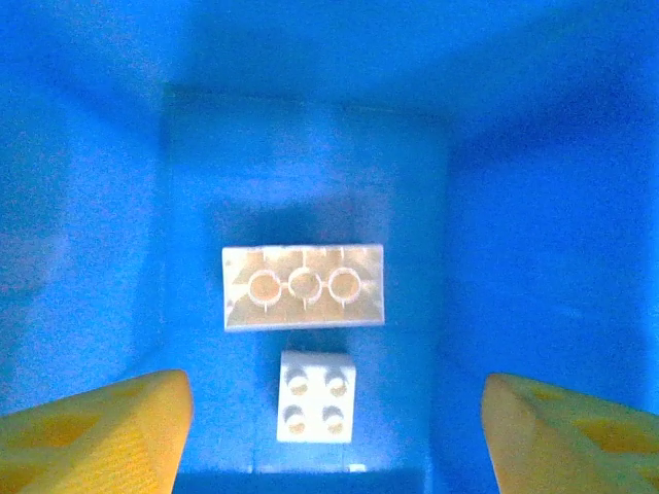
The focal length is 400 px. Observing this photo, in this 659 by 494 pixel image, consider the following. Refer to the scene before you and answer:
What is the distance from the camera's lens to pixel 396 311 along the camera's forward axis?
0.19 meters

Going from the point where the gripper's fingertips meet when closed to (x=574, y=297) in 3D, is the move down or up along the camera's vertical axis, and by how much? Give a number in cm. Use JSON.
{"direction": "up", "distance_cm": 2.0}

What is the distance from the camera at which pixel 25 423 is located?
2.58 inches

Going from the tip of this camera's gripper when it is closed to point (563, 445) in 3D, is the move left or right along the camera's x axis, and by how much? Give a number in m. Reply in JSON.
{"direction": "right", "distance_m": 0.035}

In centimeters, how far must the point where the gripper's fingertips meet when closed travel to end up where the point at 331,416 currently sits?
8.0

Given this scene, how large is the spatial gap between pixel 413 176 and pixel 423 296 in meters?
0.06

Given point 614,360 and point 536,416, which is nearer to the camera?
point 536,416

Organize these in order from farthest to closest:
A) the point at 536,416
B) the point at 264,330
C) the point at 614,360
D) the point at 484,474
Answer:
1. the point at 264,330
2. the point at 484,474
3. the point at 614,360
4. the point at 536,416

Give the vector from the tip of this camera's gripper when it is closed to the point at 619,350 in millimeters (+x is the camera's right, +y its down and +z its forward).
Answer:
(71, -8, 5)

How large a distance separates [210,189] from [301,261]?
52 mm

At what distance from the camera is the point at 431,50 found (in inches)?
4.87

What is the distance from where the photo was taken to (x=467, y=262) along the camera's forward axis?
0.563ft

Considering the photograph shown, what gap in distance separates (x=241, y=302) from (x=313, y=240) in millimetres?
44

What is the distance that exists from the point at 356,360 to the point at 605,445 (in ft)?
0.40

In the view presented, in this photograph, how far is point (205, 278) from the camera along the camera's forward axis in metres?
0.18

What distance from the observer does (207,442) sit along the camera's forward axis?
0.595 ft

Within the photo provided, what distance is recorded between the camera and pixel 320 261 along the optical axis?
162 mm

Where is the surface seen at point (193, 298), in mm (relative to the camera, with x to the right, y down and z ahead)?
(-60, 23, 177)

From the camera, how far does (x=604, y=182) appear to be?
10.4 centimetres

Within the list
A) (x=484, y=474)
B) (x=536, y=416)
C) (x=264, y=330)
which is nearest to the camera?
(x=536, y=416)

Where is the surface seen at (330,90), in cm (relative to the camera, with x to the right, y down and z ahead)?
(0.0, -6.2, 15.8)

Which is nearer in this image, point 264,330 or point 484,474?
point 484,474

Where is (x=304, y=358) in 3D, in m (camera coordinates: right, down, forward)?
(-0.011, 0.048, 0.173)

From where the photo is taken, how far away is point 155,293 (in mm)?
164

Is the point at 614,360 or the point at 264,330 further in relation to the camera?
the point at 264,330

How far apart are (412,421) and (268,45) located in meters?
0.17

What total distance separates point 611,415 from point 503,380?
19 mm
